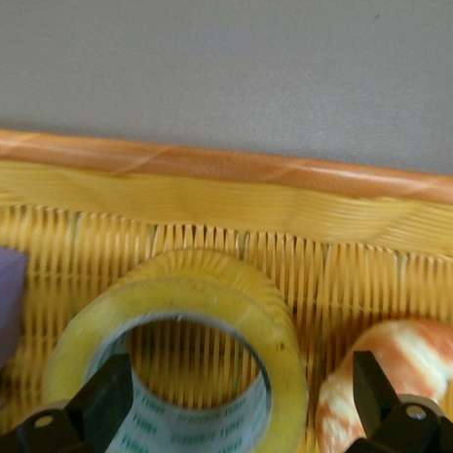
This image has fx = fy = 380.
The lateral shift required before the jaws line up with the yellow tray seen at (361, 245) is 6.0 cm to the right.
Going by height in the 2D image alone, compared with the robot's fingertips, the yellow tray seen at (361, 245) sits higher.
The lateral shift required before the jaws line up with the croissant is 8.1 cm to the right.
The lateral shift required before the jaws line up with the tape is 1.5 cm to the left.
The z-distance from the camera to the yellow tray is 19.8 cm.
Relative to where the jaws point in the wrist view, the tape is 3.5 cm up.
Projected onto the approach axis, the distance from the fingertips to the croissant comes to 0.7 cm.
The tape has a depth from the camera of 15.0 cm.
